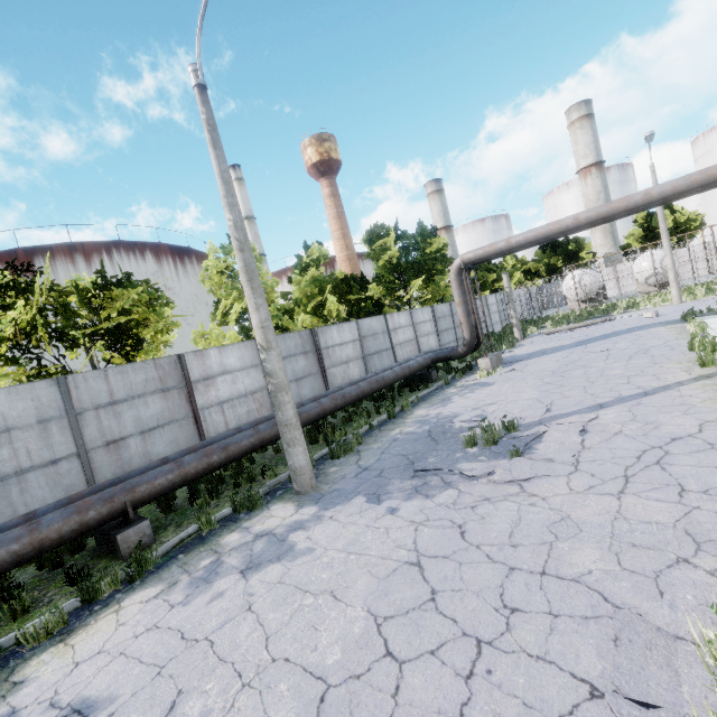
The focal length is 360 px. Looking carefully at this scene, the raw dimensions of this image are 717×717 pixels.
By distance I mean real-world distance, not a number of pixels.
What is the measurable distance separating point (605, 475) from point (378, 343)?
14.1 metres

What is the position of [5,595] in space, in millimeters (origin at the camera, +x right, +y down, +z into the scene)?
(-6297, 4221, 6387)

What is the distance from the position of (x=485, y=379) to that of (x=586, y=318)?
55.3 ft

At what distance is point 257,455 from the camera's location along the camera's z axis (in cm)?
1161

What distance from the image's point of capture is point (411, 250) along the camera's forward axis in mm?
25016

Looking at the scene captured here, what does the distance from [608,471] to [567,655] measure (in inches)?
136

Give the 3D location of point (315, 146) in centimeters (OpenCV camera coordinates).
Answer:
(-835, -4108, 6938)

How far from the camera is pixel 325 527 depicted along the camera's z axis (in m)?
5.99

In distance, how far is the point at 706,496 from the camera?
443 centimetres

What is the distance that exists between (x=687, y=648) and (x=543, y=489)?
9.01ft

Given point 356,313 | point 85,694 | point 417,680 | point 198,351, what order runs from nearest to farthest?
1. point 417,680
2. point 85,694
3. point 198,351
4. point 356,313

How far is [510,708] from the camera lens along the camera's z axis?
2.67m

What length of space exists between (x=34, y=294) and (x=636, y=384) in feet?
55.0

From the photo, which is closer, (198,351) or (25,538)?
(25,538)

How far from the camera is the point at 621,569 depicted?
3.67 metres

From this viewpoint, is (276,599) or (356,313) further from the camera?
(356,313)

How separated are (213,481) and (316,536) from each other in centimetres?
488

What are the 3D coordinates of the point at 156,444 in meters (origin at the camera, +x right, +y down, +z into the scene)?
(-5.62, 2.38, 9.97)

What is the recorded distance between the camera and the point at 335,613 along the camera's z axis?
4.04 metres

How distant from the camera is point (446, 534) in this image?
16.3 feet

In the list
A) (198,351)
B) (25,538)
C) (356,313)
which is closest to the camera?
(25,538)

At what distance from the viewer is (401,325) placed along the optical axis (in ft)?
69.3

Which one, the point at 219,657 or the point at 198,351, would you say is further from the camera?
the point at 198,351
